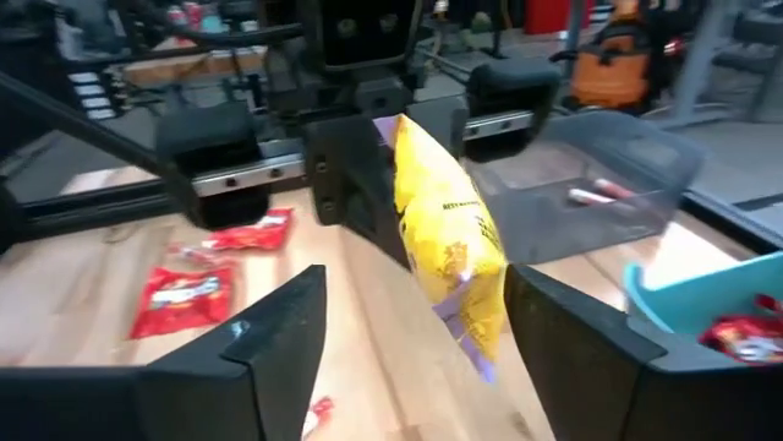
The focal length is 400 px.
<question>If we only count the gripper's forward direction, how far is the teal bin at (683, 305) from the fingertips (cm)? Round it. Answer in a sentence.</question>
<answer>The forward offset of the teal bin at (683, 305) from the gripper's fingertips along the gripper's pointing direction is 14 cm.</answer>
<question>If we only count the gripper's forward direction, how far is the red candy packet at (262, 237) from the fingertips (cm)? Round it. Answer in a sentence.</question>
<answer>The forward offset of the red candy packet at (262, 237) from the gripper's fingertips along the gripper's pointing direction is 30 cm.</answer>
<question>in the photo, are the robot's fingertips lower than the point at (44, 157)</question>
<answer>Yes.</answer>
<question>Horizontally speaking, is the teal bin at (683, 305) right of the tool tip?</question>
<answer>Yes</answer>
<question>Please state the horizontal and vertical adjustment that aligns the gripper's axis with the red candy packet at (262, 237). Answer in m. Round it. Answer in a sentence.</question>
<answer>In the gripper's own frame, pointing the fingers straight at the red candy packet at (262, 237) calls for a shift of 0.15 m left and 0.11 m down.</answer>
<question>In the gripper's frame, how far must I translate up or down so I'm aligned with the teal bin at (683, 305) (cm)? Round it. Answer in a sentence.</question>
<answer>The TCP, moving up or down in the gripper's frame to center on the teal bin at (683, 305), needs to go 10 cm down.</answer>
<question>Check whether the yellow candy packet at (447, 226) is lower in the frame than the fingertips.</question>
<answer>No.</answer>
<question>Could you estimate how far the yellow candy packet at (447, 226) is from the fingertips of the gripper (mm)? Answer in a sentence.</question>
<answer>The yellow candy packet at (447, 226) is located 19 mm from the end effector's fingertips.</answer>
